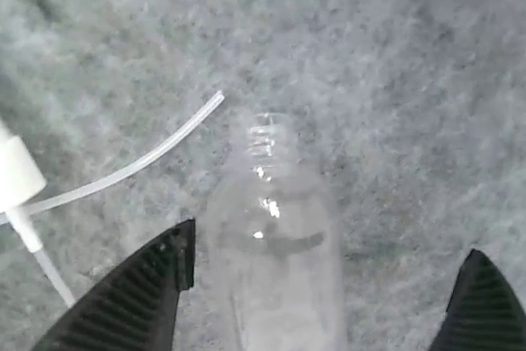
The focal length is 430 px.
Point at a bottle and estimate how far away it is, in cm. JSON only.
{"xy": [270, 222], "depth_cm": 16.1}
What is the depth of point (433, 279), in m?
0.183
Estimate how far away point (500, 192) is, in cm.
17.3
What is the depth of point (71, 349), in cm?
8.3
